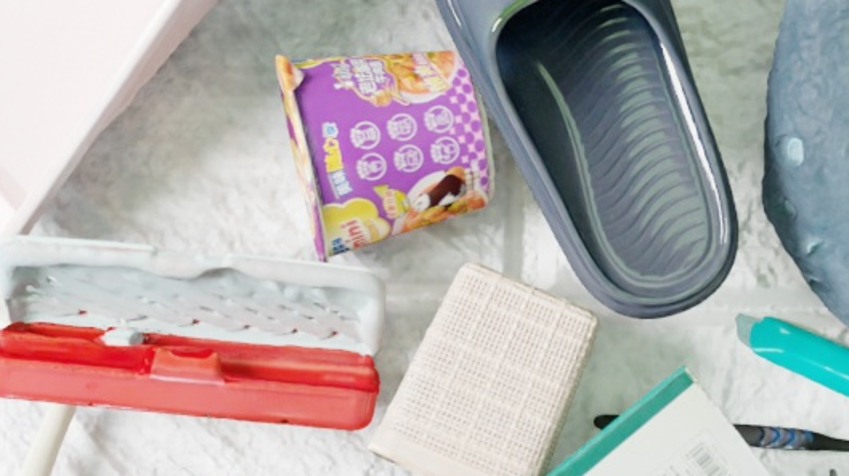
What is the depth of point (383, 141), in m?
0.727
